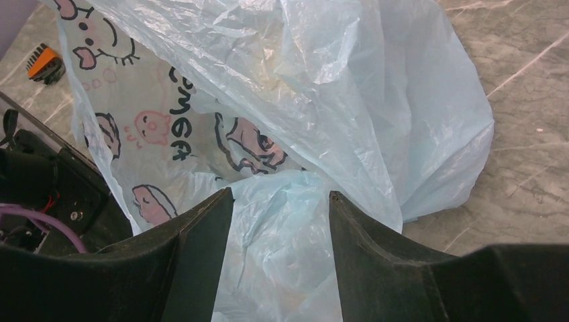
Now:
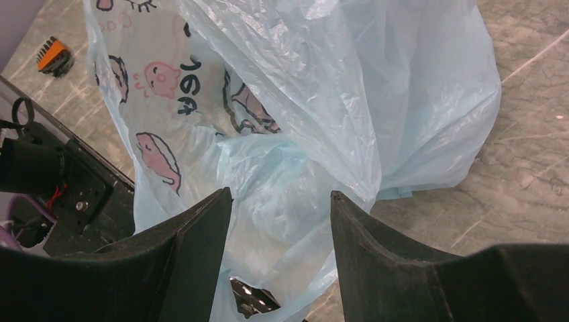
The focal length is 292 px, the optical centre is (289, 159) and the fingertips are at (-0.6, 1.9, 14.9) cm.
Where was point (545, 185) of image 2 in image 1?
[527, 194]
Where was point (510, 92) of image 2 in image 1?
[495, 106]
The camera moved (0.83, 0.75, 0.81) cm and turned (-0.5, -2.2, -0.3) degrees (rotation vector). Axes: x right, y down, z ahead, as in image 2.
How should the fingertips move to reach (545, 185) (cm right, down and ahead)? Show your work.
In image 1: (527, 194)
Lens distortion: small
Without the rotation = (527, 194) rotated by (0.5, 2.2, 0.3) degrees = (546, 194)
Shift in y = 194 - 185 = 9 px, too small to triangulate
Depth ≈ 22.1 cm
Right of the camera ≈ 19.6 cm
Down from the camera ≈ 2.0 cm
Offset = (right, down, depth) - fingertips = (19.6, 2.0, 22.1) - (-0.6, 1.9, 14.9) = (20.2, 0.1, 7.2) cm
Between the fingers? no
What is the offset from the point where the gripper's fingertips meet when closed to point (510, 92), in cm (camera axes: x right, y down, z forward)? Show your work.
In image 1: (495, 106)
Lens distortion: small, but the parallax is too slight for a reliable depth
Depth ≈ 24.2 cm
Right of the camera ≈ 18.6 cm
Down from the camera ≈ -5.7 cm
Offset = (right, down, depth) - fingertips = (18.6, -5.7, 24.2) - (-0.6, 1.9, 14.9) = (19.2, -7.6, 9.3) cm
Between the fingers? no
